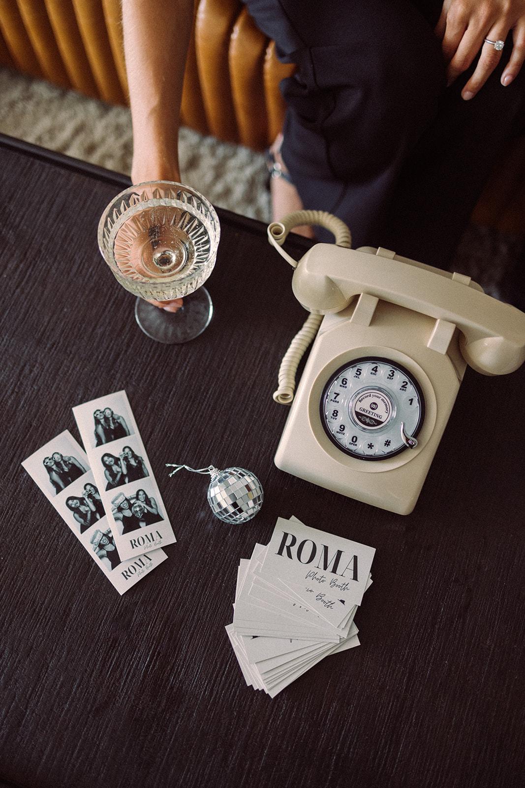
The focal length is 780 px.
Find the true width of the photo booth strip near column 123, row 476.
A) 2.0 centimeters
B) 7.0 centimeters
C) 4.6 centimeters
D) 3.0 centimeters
C)
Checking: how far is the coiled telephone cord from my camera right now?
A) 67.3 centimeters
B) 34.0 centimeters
A)
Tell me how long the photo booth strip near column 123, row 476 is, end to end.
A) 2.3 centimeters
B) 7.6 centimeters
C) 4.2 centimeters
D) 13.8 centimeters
D)
